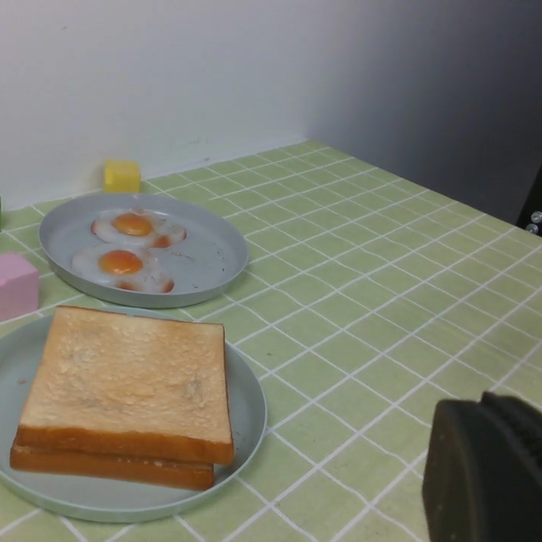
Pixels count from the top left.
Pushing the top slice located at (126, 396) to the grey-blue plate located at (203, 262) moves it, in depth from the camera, farther
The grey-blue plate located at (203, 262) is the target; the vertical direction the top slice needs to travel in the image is up.
